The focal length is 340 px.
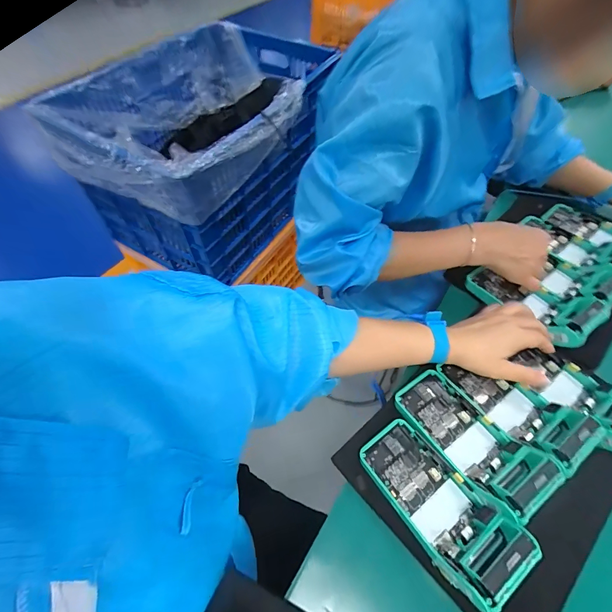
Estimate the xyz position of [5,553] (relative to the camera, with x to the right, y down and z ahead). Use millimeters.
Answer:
(-122, 101, 137)

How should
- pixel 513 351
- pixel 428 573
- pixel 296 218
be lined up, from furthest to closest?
pixel 296 218
pixel 513 351
pixel 428 573

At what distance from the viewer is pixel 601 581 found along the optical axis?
0.341 meters

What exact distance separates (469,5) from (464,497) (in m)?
0.530

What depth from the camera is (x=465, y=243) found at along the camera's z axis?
47.1 centimetres

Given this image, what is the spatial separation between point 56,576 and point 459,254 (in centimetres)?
50.3

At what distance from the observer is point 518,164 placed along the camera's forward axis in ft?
2.187

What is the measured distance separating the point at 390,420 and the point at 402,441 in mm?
27

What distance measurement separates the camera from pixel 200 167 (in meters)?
0.619

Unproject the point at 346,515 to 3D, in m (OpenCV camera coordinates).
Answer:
(0.046, 0.240, 0.383)

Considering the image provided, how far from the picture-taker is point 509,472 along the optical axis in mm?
352

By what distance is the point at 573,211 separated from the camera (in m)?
0.620

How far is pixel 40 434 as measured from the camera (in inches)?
5.90

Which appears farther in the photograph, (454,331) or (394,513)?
(454,331)

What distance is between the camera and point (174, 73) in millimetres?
835

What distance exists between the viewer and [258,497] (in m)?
0.585

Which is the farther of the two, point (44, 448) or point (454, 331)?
point (454, 331)

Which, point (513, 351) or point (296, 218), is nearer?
point (513, 351)

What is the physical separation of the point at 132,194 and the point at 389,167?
518 mm

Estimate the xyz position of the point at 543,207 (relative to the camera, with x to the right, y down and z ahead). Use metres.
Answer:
(0.452, -0.187, 0.638)

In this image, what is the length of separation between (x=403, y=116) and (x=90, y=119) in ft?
2.462

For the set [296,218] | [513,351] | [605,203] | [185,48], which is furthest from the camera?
[185,48]

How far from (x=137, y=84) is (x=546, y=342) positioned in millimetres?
974
